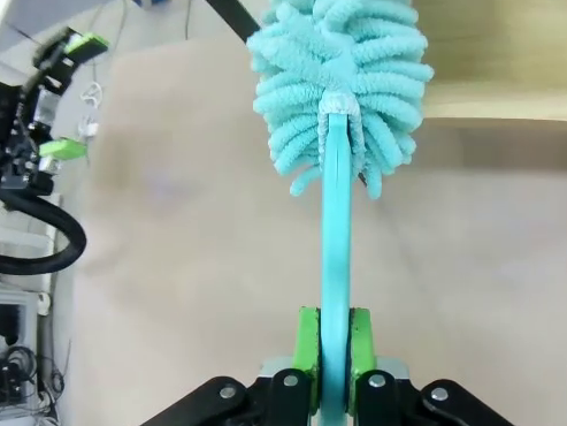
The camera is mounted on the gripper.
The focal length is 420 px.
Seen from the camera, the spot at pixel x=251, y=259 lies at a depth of 448 millimetres.
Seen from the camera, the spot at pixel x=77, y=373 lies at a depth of 580 millimetres.
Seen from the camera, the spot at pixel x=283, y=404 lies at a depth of 92 millimetres.
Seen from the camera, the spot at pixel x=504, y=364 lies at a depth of 310 millimetres.
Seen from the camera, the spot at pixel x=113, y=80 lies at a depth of 622 millimetres.
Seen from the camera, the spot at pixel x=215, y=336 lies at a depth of 457 millimetres.
